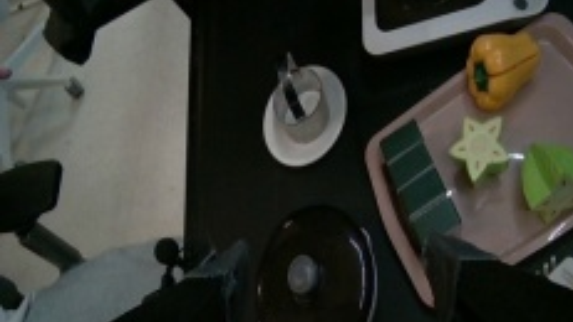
If the yellow pepper at (502, 63) is towed to the left on screen, is it being pulled toward the pot lid at (311, 286)? Yes
In the camera image, the yellow pepper at (502, 63) is present on which side of the pot lid at (311, 286): right or left? Right
